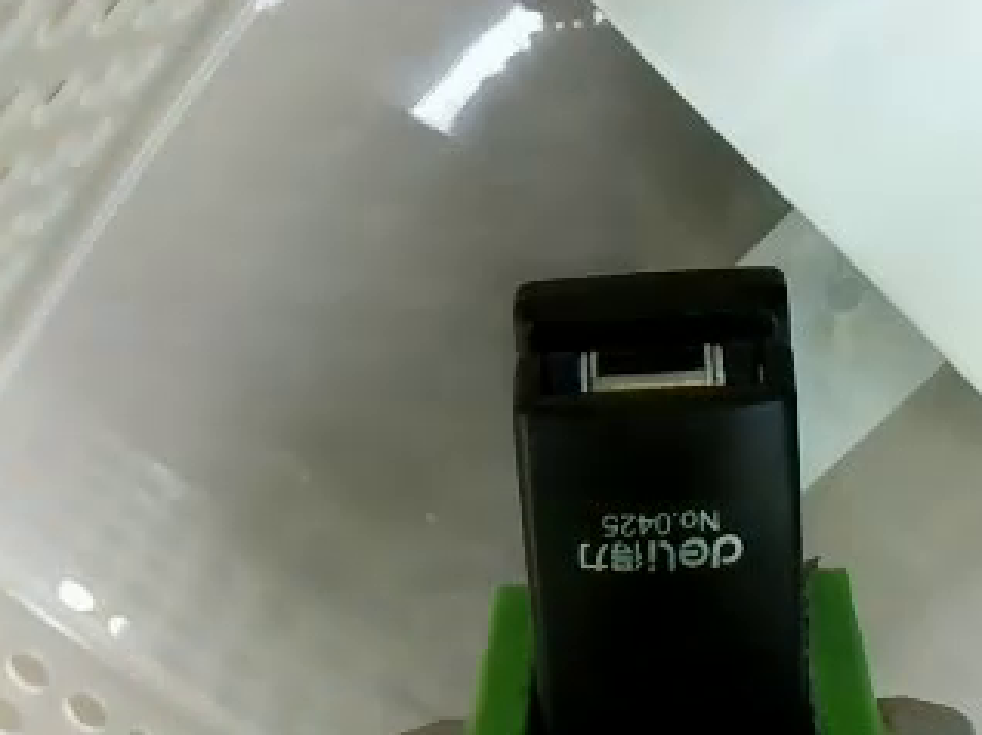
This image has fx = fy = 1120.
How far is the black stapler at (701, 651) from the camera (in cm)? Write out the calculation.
Real size ≈ 2.8 cm
Edges: (537, 664), (808, 644)
Size in the image = √((808 - 537)² + (664 - 644)²) = 272 px
Distance = focal length · real size / size in the image = 1120 · 2.8 / 272 = 11.5 cm
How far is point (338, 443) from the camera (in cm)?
16.9
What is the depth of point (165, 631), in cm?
18.0
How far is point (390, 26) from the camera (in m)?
0.148
